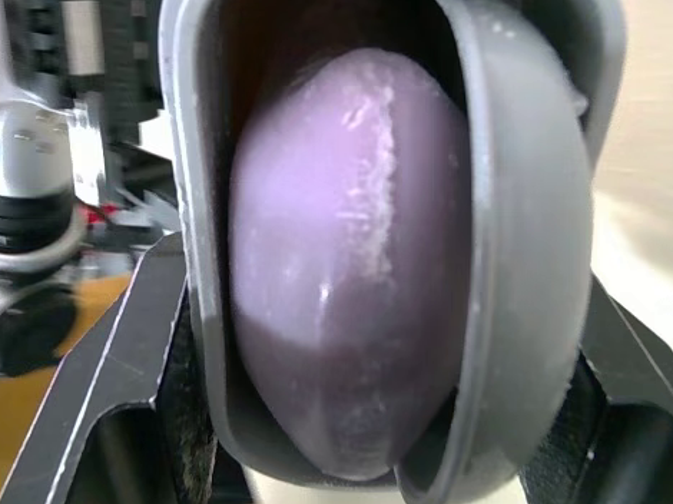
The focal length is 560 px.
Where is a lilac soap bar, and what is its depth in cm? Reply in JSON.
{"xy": [352, 211], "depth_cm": 5.2}
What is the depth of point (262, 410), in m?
0.069
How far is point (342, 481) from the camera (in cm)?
7.0
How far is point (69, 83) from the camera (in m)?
0.139
